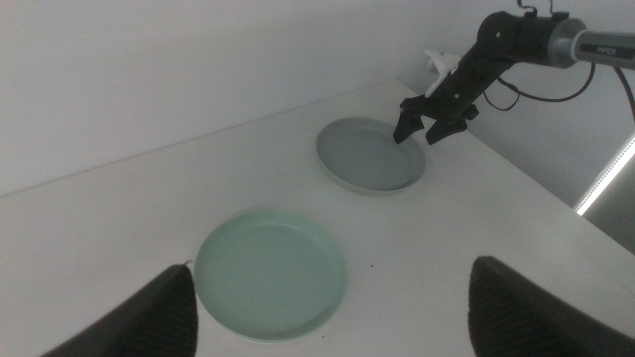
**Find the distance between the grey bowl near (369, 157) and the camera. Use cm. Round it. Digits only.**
74

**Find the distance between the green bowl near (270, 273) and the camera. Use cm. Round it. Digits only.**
56

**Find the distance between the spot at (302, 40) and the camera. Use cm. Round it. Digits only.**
73

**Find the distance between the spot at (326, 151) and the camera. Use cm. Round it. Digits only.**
73

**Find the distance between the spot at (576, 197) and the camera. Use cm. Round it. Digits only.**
83

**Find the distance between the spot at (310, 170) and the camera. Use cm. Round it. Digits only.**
70

